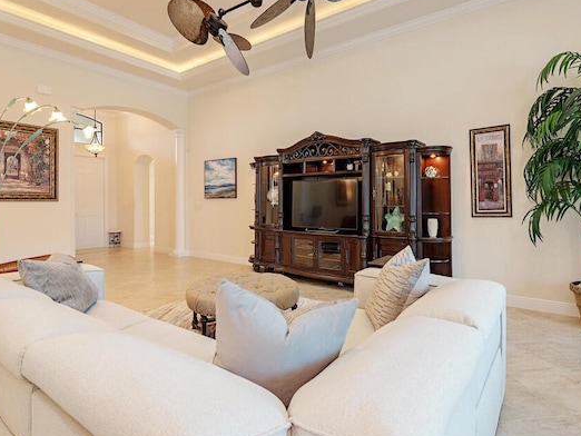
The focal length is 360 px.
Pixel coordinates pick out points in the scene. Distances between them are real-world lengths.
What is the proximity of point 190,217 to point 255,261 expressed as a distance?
8.20 feet

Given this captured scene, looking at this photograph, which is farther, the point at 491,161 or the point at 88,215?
the point at 88,215

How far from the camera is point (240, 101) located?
6.48 meters

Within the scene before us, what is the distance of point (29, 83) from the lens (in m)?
5.17

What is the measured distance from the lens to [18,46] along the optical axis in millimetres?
5033

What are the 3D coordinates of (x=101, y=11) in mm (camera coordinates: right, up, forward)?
(-2636, 2891, 4868)

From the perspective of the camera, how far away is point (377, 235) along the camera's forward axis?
176 inches

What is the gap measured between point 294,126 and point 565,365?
14.6 feet

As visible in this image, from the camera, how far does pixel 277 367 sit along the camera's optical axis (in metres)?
1.05

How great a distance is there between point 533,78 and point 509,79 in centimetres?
23

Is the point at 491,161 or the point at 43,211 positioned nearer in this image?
the point at 491,161

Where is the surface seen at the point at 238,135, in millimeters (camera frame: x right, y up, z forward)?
(-958, 1545, 6549)

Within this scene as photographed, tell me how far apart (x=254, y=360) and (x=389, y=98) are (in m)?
4.43

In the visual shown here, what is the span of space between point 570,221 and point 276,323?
3787mm

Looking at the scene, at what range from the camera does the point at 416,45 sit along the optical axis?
175 inches

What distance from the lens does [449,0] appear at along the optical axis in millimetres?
3951

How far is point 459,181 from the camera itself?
421cm

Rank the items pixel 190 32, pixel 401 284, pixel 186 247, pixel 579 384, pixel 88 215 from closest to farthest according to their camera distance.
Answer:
pixel 401 284 < pixel 579 384 < pixel 190 32 < pixel 186 247 < pixel 88 215

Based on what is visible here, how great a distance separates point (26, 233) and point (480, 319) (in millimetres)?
5984

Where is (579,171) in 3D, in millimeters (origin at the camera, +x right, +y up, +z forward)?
(2422, 391, 2957)

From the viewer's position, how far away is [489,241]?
403 cm

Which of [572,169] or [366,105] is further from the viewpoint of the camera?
[366,105]

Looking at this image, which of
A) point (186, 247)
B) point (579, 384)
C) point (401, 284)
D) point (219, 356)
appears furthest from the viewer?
point (186, 247)
